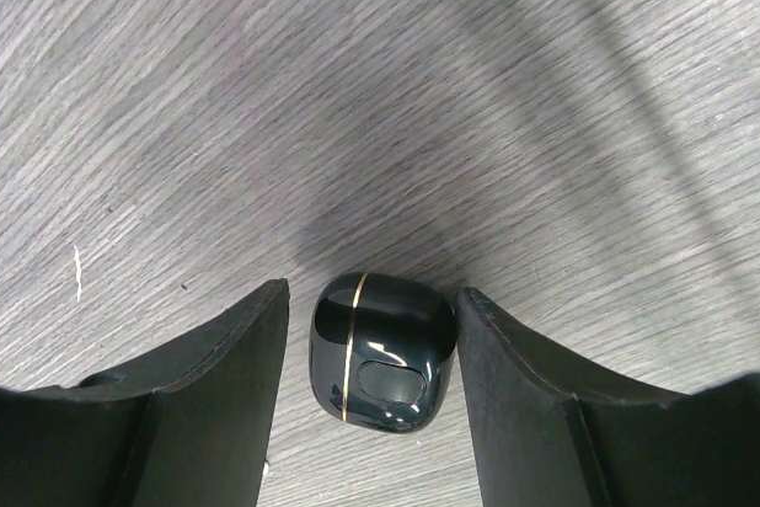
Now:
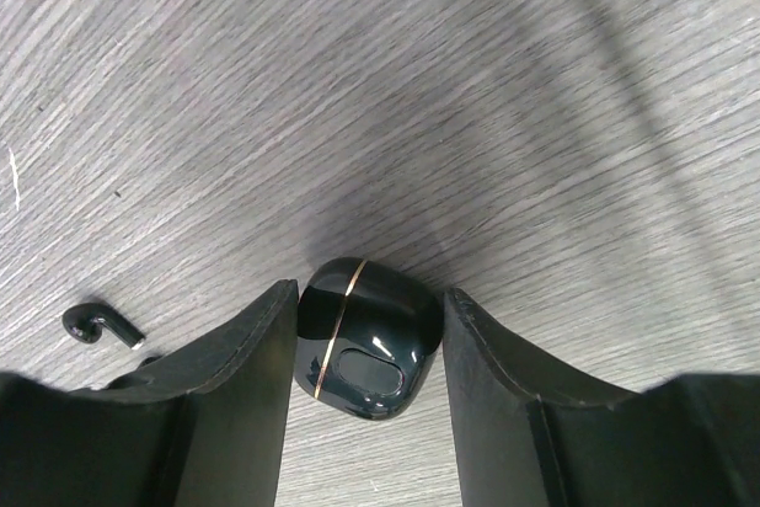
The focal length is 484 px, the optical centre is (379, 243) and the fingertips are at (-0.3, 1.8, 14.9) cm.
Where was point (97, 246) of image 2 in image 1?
[159, 334]
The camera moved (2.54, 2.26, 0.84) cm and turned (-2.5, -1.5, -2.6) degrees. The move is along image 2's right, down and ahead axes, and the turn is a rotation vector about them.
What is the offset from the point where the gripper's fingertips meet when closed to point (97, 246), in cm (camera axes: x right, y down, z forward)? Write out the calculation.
In image 1: (159, 334)
Lens distortion: small
Corrected for the turn = (159, 334) rotated by (2.5, 1.5, 2.6) degrees = (172, 302)
Disparity in x = 172 − 97 = 75 px
Pixels from centre = 172 − 379 = -207 px
Depth = (focal length × move right − pixels from centre × move ahead) ÷ disparity = (484 × 2.54 − (-207) × 0.84) ÷ 75 = (1229.36 − (-173.88)) ÷ 75 = 1403.24 ÷ 75 = 18.7 cm
Right of the camera = (x − centre x) × depth ÷ focal length = (97 − 379) × 18.7 ÷ 484 = -10.9 cm
Down from the camera = (y − centre y) × depth ÷ focal length = (246 − 243) × 18.7 ÷ 484 = 0.1 cm
From the fingertips = (right, down, depth) − fingertips = (-10.9, 0.1, 18.7) − (-0.3, 1.8, 14.9) = (-10.6, -1.7, 3.8) cm
Is that point where the fingertips would close? no
